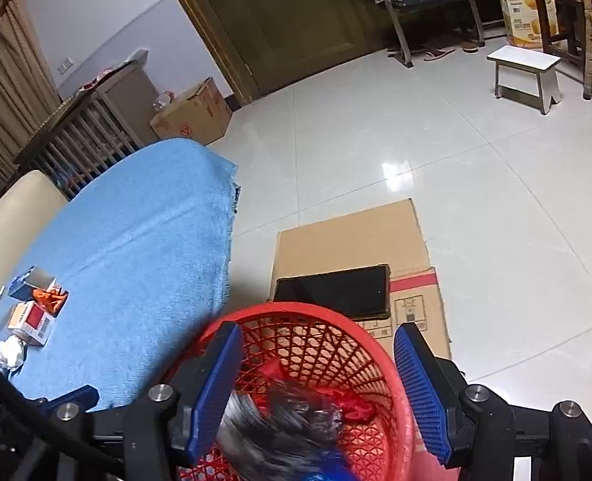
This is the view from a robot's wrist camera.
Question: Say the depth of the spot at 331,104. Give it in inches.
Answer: ~74.3 in.

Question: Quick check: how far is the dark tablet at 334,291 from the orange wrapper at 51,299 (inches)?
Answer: ~16.3 in.

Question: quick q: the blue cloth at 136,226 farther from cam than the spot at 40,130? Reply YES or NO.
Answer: NO.

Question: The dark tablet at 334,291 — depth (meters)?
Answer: ~0.433 m.

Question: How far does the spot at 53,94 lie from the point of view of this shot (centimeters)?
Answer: ~223.5 cm.

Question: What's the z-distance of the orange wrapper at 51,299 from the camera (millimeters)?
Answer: ~393 mm.

